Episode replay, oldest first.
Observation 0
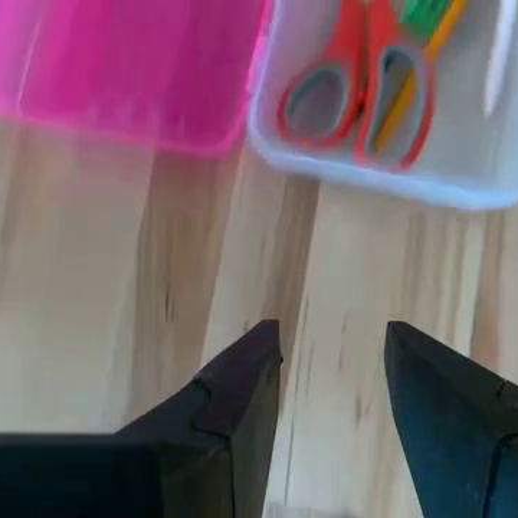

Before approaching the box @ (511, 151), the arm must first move 94mm to the right and 29mm up.
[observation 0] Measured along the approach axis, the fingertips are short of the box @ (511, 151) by 136mm.
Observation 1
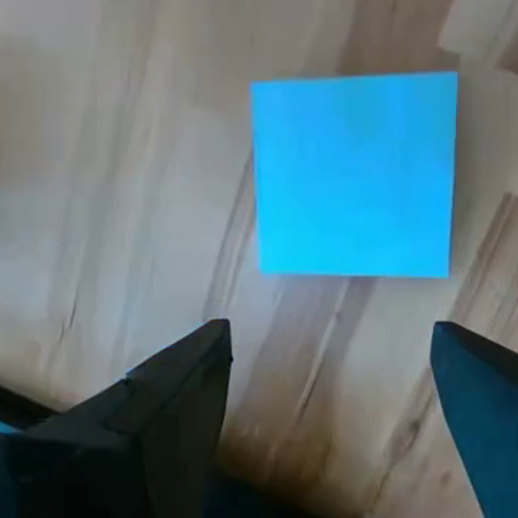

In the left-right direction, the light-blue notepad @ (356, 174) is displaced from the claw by 11mm to the right.
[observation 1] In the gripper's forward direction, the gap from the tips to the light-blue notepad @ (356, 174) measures 76mm.
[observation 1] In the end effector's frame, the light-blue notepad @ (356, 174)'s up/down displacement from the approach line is 27mm up.
